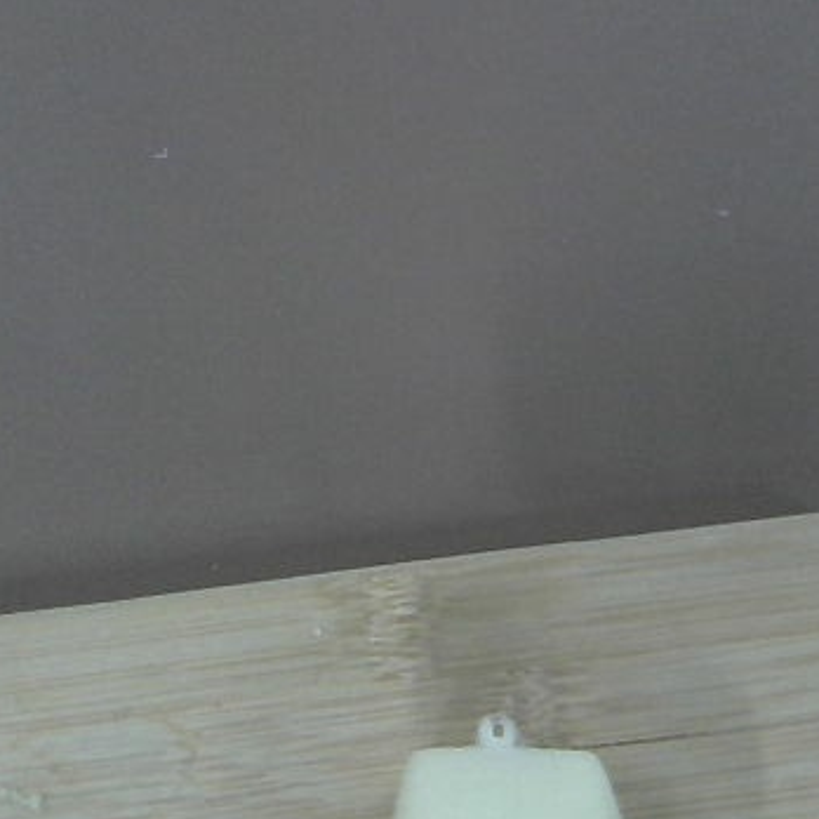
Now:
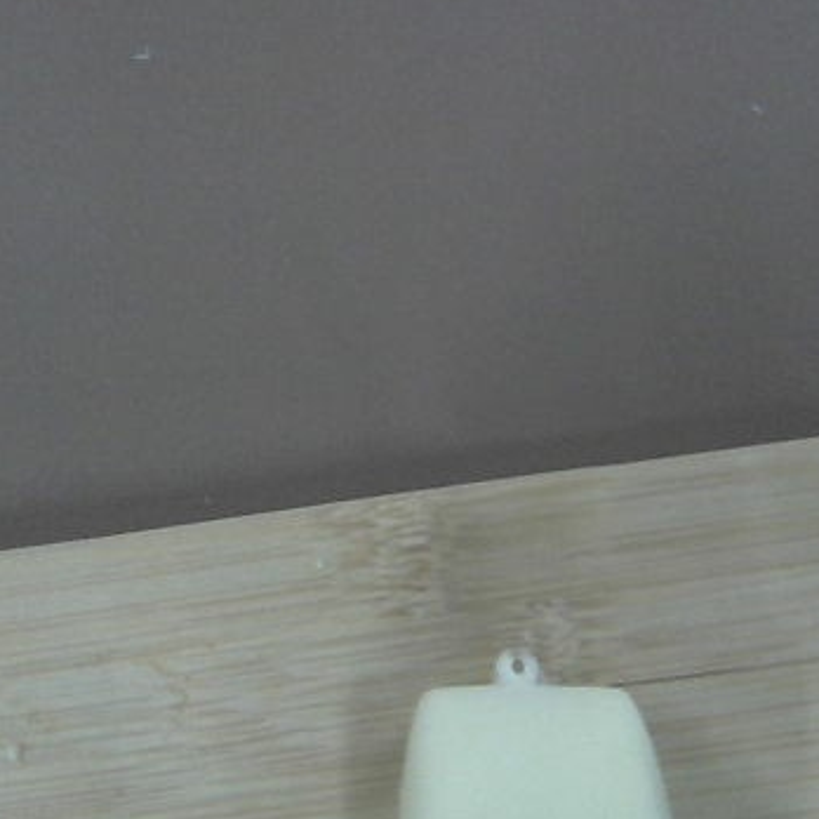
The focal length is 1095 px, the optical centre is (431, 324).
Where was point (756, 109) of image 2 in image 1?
[725, 211]
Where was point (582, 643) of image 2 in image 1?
[558, 708]
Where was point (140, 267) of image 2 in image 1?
[157, 349]
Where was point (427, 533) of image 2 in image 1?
[416, 603]
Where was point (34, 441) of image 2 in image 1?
[57, 509]
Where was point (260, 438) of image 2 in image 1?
[265, 510]
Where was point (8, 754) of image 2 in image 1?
[31, 802]
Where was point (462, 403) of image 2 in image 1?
[451, 480]
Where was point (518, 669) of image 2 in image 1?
[499, 733]
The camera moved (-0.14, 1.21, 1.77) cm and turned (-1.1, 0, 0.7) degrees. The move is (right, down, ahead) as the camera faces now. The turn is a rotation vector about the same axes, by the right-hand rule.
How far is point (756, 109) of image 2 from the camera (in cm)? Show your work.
Match in image 1: (725, 211)
Lens distortion: small
With the camera's turn undone = (725, 211) rotated by (1.1, 0, -0.7) degrees = (724, 186)
Disparity in y = 186 - 109 = 77 px
Pixels from centre = 186 - 324 = -138 px
Depth = (focal length * move down - pixels from centre * move ahead) / disparity = (1095 * 1.21 - (-138) * 1.77) / 77 = (1324.95 - (-244.26)) / 77 = 1569.21 / 77 = 20.4 cm
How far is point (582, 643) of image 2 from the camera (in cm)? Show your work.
Match in image 1: (558, 708)
Lens distortion: small
With the camera's turn undone = (558, 708) rotated by (1.1, 0, -0.7) degrees = (562, 683)
Disparity in y = 683 - 643 = 40 px
Pixels from centre = 683 - 324 = 359 px
Depth = (focal length * move down - pixels from centre * move ahead) / disparity = (1095 * 1.21 - 359 * 1.77) / 40 = (1324.95 - 635.43) / 40 = 689.52 / 40 = 17.2 cm
